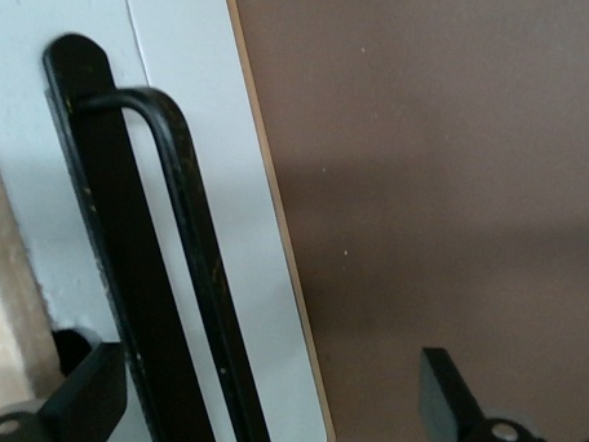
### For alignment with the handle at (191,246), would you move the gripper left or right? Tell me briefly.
To center on the handle at (191,246), the arm must translate left.

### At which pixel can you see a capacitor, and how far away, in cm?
I can't see the capacitor here.

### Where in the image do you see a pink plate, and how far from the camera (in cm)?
No pink plate in view, so I can't say.

